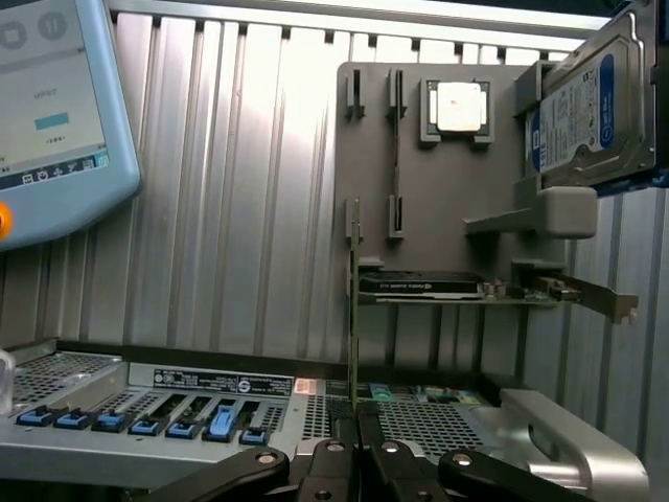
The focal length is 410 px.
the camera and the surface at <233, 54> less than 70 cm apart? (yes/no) Yes
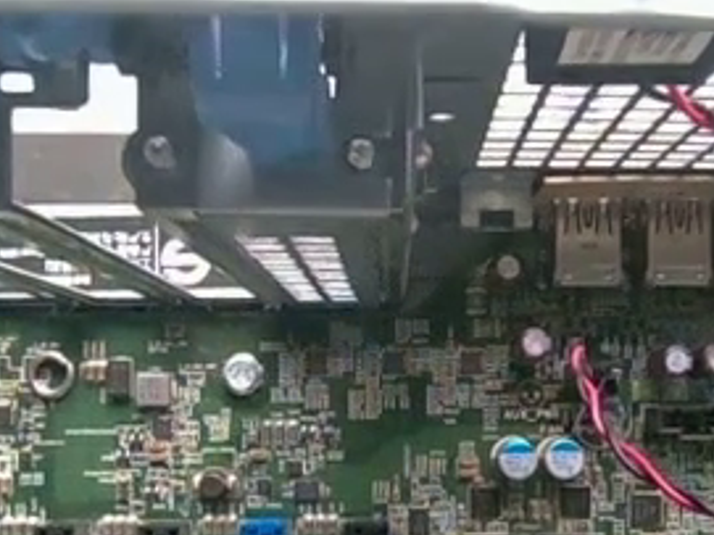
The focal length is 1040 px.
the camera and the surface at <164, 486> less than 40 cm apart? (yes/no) Yes
